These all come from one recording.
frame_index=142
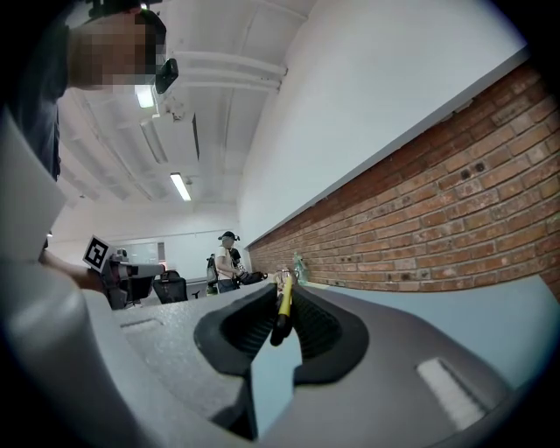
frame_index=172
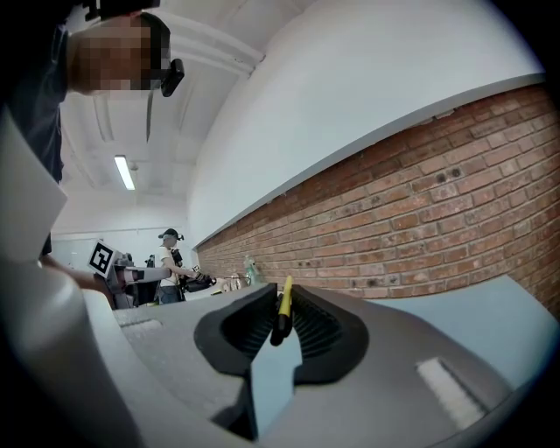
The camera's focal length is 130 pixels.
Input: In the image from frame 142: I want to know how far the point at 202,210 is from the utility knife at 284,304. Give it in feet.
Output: distance from the point at 202,210 to the utility knife at 284,304 is roughly 15.5 ft
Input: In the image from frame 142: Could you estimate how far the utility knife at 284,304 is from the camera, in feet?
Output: The utility knife at 284,304 lies at roughly 0.3 ft from the camera.
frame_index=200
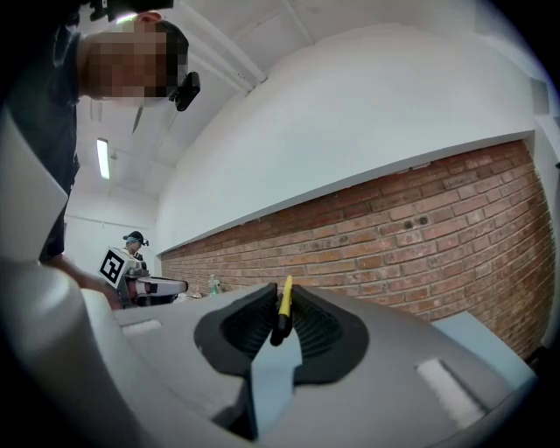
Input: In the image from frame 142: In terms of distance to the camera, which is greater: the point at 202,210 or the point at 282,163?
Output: Comparing the point at 282,163 and the point at 202,210, the more distant object is the point at 202,210.
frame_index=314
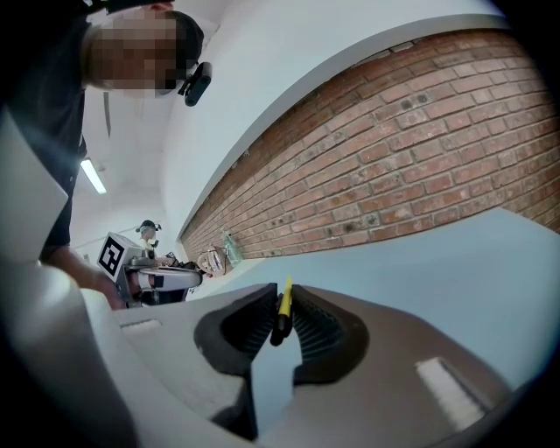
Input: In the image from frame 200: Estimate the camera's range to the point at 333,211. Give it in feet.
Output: The range from the camera to the point at 333,211 is 2.0 ft.
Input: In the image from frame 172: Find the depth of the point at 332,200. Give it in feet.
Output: Relative to the camera, the point at 332,200 sits at a depth of 2.0 ft.
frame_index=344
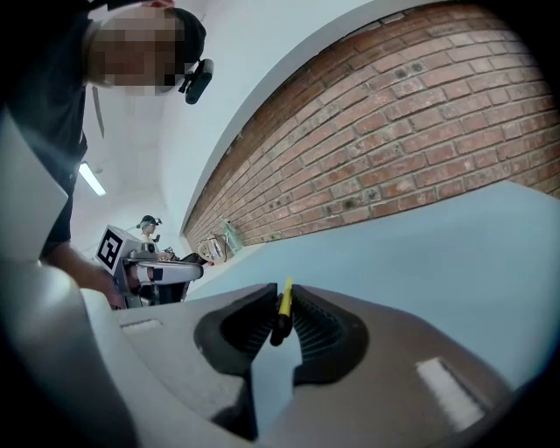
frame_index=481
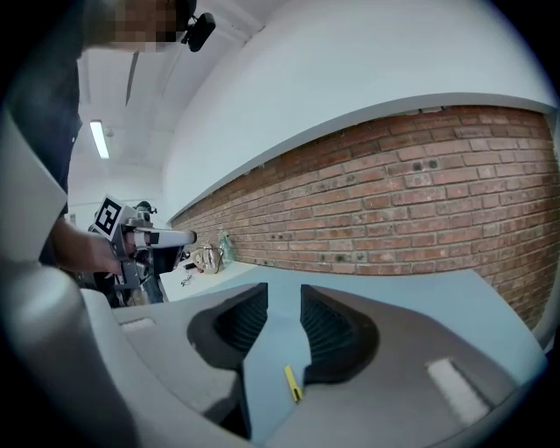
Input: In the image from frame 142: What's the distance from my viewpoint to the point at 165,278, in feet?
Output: The point at 165,278 is at a depth of 4.4 ft.
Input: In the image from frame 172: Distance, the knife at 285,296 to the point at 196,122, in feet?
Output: A string stretched from the knife at 285,296 to the point at 196,122 would measure 8.1 ft.
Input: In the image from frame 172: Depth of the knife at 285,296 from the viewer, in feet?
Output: The knife at 285,296 appears at a camera distance of 0.4 ft.
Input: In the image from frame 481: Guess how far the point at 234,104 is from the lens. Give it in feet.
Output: The camera is separated from the point at 234,104 by 2.4 ft.
